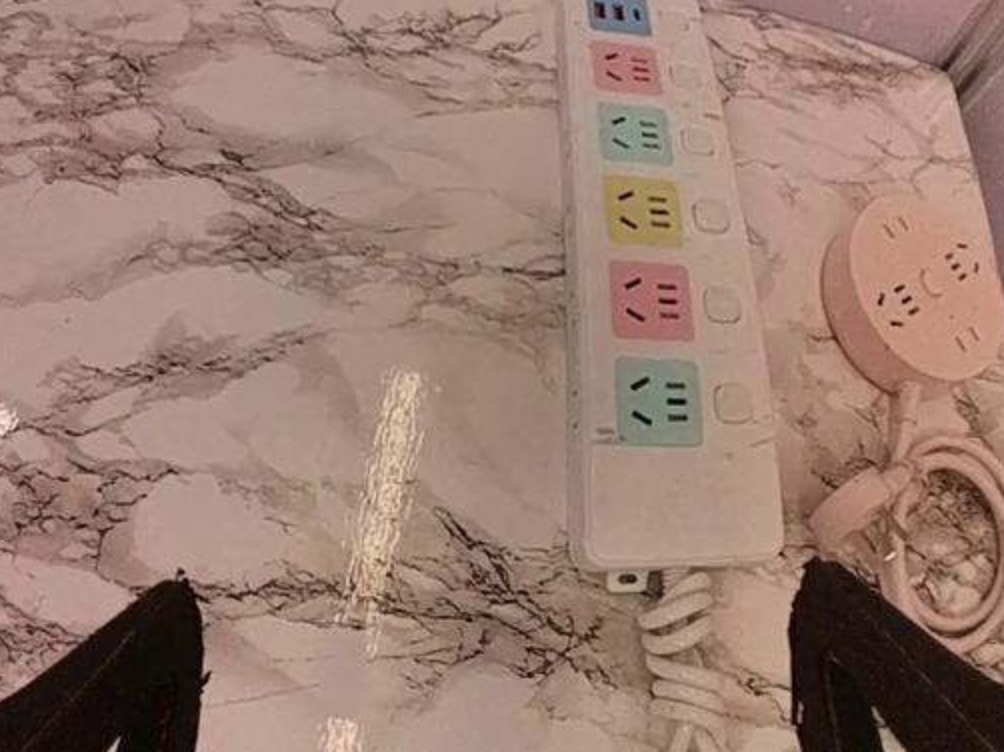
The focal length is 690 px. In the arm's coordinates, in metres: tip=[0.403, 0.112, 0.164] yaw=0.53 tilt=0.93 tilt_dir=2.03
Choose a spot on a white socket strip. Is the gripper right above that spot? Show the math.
White socket strip: at (675, 481)
Where the gripper would land: (451, 612)
Error right in the image ≈ 0.080 m
Error up in the image ≈ 0.044 m
Image right, in the arm's axes = (cos(yaw), sin(yaw)) = (cos(0.53), sin(0.53)) = (0.863, 0.506)
Image up, in the arm's axes = (-sin(yaw), cos(yaw)) = (-0.506, 0.863)
Move = error right × image right + error up × image up = 0.080 × (0.863, 0.506) + 0.044 × (-0.506, 0.863) = (0.047, 0.078) m
Goal = tip + move = (0.403, 0.112) + (0.047, 0.078) = (0.450, 0.190) m
Distance to move = √(0.047² + 0.078²) = 0.091 m
Lined up (within 0.02 m)? 0.091 ≥ 0.02, so no
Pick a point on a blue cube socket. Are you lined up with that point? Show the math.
Blue cube socket: at (613, 11)
Where the gripper would land: (451, 612)
Error right in the image ≈ 0.082 m
Error up in the image ≈ 0.285 m
Image right, in the arm's axes = (cos(yaw), sin(yaw)) = (cos(0.53), sin(0.53)) = (0.863, 0.506)
Image up, in the arm's axes = (-sin(yaw), cos(yaw)) = (-0.506, 0.863)
Move = error right × image right + error up × image up = 0.082 × (0.863, 0.506) + 0.285 × (-0.506, 0.863) = (-0.073, 0.287) m
Goal = tip + move = (0.403, 0.112) + (-0.073, 0.287) = (0.330, 0.399) m
Distance to move = √((-0.073)² + 0.287²) = 0.296 m
Lined up (within 0.02 m)? 0.296 ≥ 0.02, so no
